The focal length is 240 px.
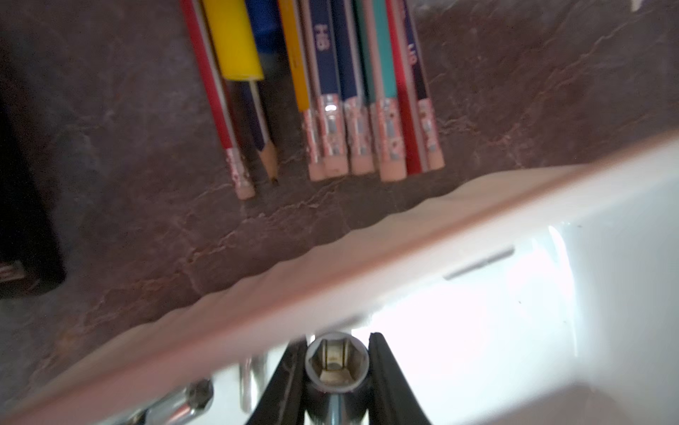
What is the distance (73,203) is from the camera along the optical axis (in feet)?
0.316

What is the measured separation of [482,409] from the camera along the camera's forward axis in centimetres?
11.8

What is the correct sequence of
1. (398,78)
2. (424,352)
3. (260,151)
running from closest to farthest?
(398,78), (260,151), (424,352)

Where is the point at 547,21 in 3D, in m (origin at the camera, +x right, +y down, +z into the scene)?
(0.082, -0.069, 0.092)

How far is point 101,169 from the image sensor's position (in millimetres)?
95

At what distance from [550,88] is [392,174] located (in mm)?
87

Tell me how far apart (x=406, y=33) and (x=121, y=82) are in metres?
0.104

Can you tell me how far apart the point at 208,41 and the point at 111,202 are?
0.073 meters

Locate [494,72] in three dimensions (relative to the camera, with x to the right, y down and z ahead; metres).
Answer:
(0.062, -0.051, 0.094)

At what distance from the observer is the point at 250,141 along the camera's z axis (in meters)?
0.095

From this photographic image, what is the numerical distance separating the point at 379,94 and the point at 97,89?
10.7 cm

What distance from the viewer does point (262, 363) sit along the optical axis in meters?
0.108

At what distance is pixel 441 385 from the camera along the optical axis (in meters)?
0.115

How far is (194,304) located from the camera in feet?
0.341

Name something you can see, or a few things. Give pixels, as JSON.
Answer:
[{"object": "socket", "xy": [336, 364]}]

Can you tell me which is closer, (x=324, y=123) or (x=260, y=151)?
(x=324, y=123)

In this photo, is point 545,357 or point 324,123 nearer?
point 324,123

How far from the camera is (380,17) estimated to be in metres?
0.060
